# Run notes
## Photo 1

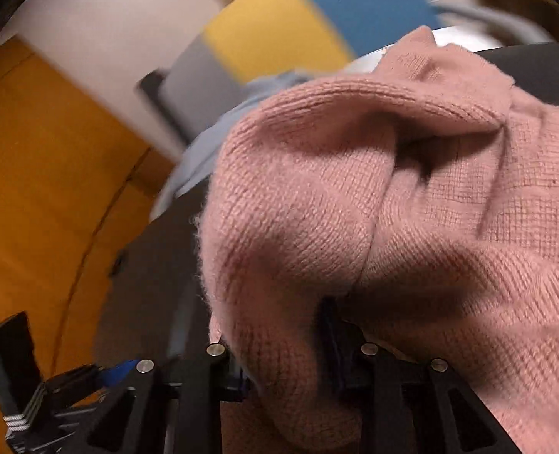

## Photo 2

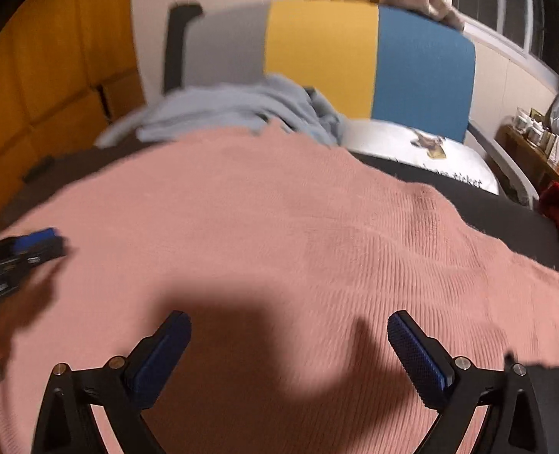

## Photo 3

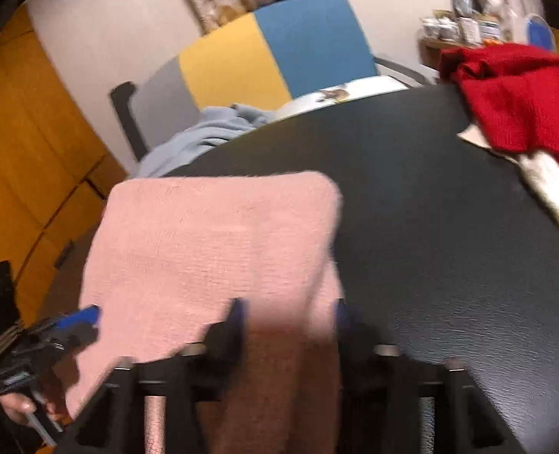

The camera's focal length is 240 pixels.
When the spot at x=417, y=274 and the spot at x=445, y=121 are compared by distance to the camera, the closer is the spot at x=417, y=274.
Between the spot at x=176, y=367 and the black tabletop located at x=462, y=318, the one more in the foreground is the spot at x=176, y=367.
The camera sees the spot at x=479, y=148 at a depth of 17.4 cm.
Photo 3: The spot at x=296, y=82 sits 81.5 cm from the camera.
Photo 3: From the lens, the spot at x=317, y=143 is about 29.7 cm away.
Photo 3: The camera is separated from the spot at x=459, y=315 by 9.9 cm.
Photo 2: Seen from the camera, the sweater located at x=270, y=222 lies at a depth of 20.5 cm.
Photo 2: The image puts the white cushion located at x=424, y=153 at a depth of 49.9 cm.
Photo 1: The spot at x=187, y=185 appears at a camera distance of 80.7 cm.
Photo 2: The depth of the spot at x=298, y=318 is 14.1 cm.
